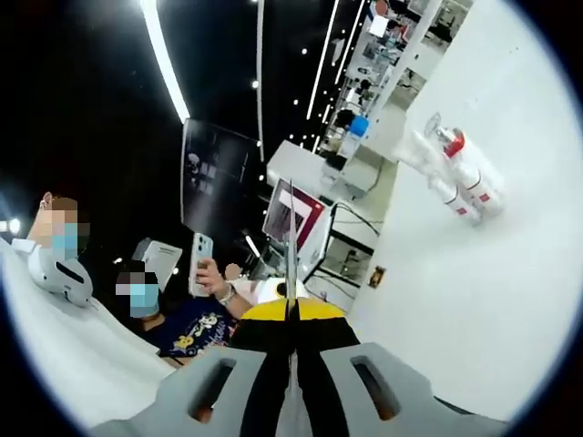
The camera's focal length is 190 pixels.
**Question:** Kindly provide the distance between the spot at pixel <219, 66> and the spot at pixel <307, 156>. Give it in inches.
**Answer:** Approximately 128.4 inches.

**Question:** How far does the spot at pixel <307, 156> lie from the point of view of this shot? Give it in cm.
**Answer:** Its depth is about 476.4 centimeters.

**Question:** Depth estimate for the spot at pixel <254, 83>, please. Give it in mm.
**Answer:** Depth: 2554 millimeters.

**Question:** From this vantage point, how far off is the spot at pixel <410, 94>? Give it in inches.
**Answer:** It's about 92.9 inches away.

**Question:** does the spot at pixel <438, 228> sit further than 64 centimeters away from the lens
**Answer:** no

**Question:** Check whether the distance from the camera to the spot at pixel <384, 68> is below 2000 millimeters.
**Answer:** no

